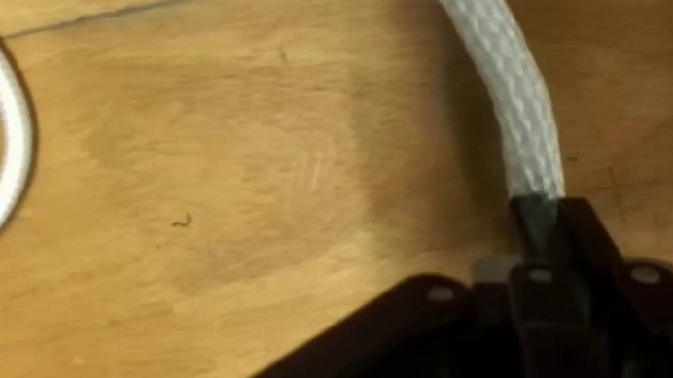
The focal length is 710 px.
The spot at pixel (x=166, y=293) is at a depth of 20 cm.
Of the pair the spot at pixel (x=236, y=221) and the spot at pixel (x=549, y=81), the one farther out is the spot at pixel (x=236, y=221).
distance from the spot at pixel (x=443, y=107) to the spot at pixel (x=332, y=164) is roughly 3 cm
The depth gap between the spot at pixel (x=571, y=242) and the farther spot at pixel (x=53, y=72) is 4 cm.
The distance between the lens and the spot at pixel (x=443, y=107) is 18 cm.
